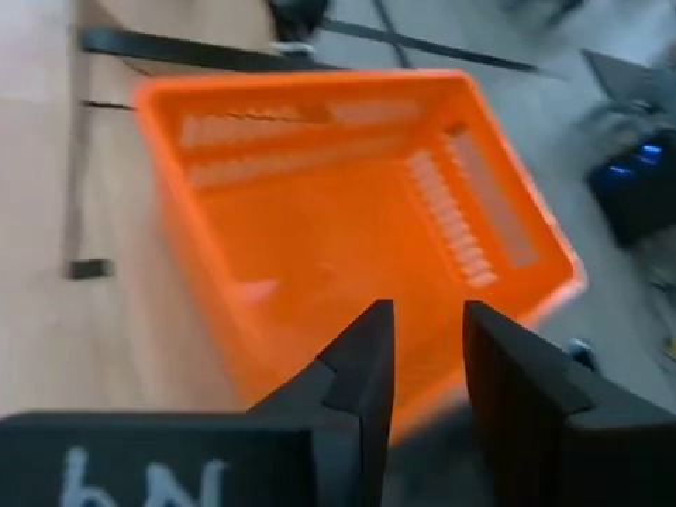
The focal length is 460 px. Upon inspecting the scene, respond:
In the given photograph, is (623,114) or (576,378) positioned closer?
(576,378)

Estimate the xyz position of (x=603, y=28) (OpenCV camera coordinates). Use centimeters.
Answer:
(210.3, -178.3, 343.6)

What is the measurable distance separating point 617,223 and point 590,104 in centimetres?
98.4

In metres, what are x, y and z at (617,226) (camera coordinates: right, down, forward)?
(1.479, -0.146, 2.294)

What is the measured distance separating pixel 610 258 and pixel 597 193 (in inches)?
17.23

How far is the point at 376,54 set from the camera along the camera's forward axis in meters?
1.89

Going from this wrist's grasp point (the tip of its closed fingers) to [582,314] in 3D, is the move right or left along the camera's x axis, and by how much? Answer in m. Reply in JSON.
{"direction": "right", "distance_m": 0.986}

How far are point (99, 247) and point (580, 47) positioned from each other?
3782mm

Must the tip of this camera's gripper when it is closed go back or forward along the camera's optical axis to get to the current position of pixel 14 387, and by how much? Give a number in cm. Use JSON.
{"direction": "forward", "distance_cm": 12.6}

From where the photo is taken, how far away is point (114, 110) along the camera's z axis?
0.34 meters

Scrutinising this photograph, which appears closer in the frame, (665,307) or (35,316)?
(35,316)

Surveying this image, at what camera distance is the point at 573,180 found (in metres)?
2.27

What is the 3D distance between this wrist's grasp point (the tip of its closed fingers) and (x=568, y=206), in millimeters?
2305

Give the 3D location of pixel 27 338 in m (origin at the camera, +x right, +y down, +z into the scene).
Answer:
(-0.156, 0.043, 0.246)

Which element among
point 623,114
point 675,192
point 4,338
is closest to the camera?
point 4,338

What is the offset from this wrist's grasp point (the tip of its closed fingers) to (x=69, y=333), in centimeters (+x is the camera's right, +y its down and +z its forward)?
(-16.2, 2.3, 14.9)

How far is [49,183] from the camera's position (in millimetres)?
292

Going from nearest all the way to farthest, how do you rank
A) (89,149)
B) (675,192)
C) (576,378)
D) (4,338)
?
(576,378) → (4,338) → (89,149) → (675,192)

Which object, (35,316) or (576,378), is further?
(35,316)

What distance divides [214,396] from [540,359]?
23.5cm

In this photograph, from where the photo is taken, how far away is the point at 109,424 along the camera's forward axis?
3.7 cm

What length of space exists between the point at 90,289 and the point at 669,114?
3012 mm

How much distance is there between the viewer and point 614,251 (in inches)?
85.35

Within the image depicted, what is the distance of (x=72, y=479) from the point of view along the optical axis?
3.8 cm

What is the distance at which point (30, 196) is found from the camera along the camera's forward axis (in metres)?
0.28

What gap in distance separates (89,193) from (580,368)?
30.6cm

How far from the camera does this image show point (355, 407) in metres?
0.06
